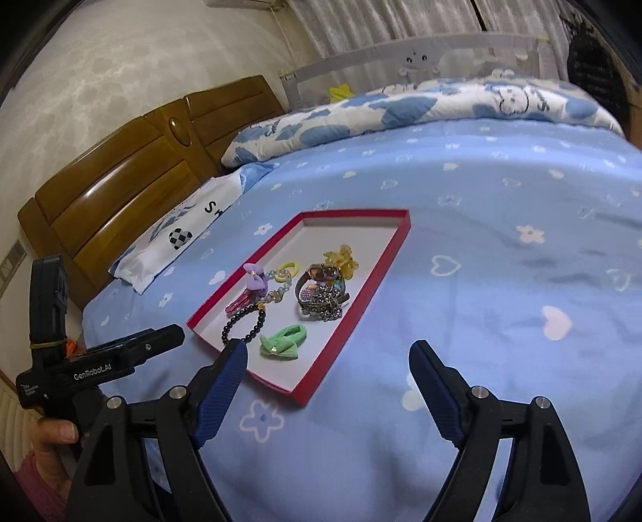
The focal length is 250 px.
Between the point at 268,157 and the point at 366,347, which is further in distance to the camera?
the point at 268,157

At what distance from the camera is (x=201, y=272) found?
1.553 feet

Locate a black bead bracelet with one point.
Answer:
(244, 327)

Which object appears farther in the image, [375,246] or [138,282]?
[138,282]

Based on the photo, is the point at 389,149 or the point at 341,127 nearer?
the point at 389,149

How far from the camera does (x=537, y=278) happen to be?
0.19 m

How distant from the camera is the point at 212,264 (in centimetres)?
48.2

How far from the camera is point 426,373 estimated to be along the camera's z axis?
89 mm

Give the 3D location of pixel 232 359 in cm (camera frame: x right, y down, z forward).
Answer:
(-3.9, 3.6, 9.6)

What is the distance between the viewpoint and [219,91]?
3.477 feet

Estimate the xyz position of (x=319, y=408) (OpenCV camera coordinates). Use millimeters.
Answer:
(-5, 112, 187)

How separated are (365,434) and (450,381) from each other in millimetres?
116

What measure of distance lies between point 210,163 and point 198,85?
57.4cm

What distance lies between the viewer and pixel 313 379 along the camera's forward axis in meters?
0.20

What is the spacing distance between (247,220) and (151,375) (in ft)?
1.42

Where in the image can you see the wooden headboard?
(120,177)

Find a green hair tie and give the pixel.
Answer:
(282, 341)

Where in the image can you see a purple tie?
[256,277]

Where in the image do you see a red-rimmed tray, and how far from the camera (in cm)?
(353, 305), 23.2 cm

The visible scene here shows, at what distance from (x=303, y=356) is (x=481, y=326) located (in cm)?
17.2

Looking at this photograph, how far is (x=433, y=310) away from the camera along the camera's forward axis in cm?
22.3

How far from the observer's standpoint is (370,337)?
0.741 feet
